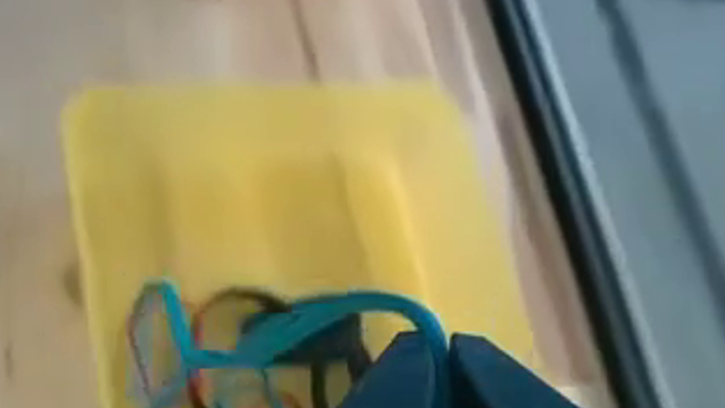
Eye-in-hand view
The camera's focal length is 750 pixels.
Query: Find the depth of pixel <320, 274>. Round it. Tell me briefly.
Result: In camera coordinates, pixel <320, 274> has a depth of 38 centimeters.
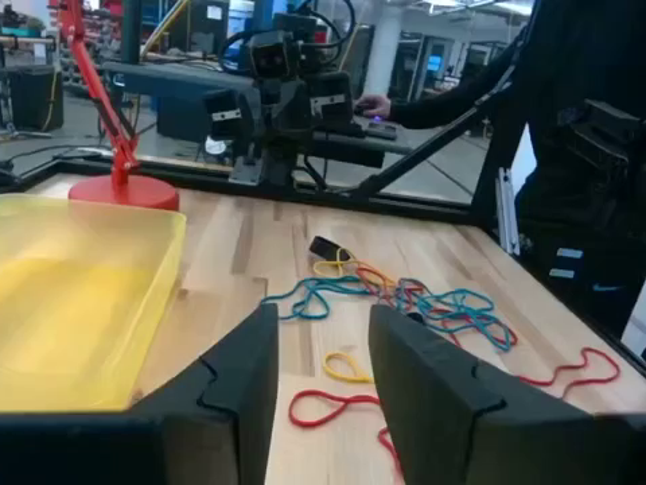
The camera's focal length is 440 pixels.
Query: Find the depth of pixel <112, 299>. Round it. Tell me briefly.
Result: In camera coordinates, pixel <112, 299> has a depth of 31 centimeters.
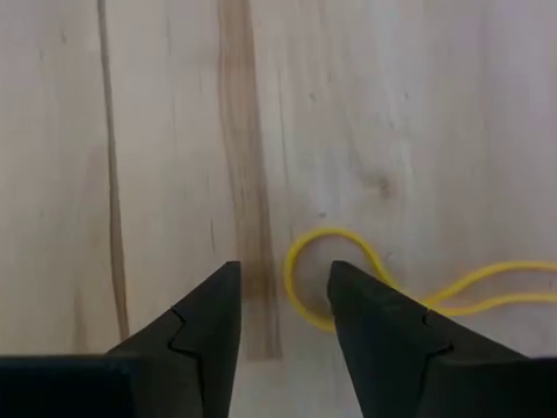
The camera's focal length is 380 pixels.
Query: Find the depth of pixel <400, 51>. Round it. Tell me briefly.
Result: In camera coordinates, pixel <400, 51> has a depth of 11 centimeters.
